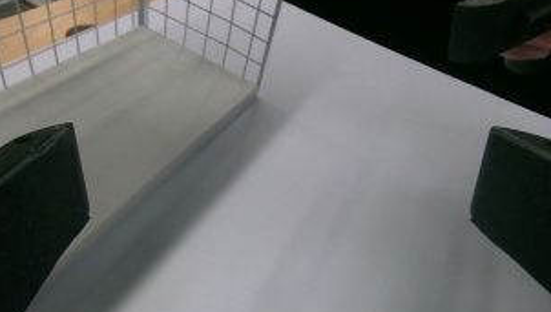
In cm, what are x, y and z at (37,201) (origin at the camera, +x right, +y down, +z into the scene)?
(-4.3, 0.8, 6.8)

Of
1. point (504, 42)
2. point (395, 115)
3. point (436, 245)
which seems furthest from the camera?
point (395, 115)

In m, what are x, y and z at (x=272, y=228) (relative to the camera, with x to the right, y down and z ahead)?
(-0.003, 0.055, 0.298)

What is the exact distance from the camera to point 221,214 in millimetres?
295

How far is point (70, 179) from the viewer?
0.255ft

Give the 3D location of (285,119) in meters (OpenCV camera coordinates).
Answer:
(0.009, -0.036, 0.389)

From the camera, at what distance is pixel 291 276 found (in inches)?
10.82

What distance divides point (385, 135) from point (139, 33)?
27.9 cm

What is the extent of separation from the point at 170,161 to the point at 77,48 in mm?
180

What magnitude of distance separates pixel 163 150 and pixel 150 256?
8.4 centimetres

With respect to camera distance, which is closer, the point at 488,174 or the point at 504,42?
the point at 488,174

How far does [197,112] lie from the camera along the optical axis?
0.34 m

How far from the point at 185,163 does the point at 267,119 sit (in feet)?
0.33

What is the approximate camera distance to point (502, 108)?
1.657 ft

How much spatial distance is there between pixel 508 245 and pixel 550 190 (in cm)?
1.5

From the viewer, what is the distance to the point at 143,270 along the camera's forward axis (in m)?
0.25

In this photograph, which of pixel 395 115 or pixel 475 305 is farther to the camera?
pixel 395 115

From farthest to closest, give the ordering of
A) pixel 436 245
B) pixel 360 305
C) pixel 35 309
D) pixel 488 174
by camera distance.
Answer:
1. pixel 436 245
2. pixel 360 305
3. pixel 35 309
4. pixel 488 174

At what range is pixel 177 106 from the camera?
0.34 meters

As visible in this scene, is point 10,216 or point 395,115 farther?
point 395,115

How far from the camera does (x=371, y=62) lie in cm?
50.7

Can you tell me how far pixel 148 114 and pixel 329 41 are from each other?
28.8 cm

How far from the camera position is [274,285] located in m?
0.27
